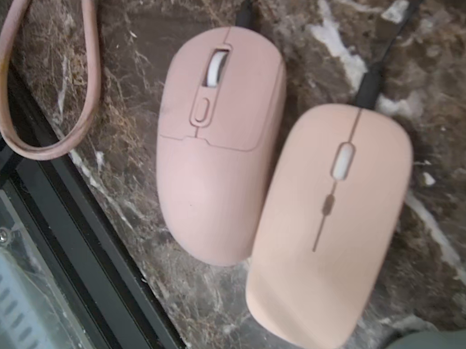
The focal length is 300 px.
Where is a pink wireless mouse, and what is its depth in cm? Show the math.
Pixel: (222, 100)
Endpoints: (158, 132), (271, 155)
Span in the image = √((271 - 158)² + (155 - 132)²) = 115 px
Real span ≈ 5.4 cm
Distance from the camera = focal length · real span / span in the image = 300 · 5.4 / 115 = 14.1 cm
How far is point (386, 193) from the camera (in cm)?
12.7
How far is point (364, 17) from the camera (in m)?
0.140
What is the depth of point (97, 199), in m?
0.198
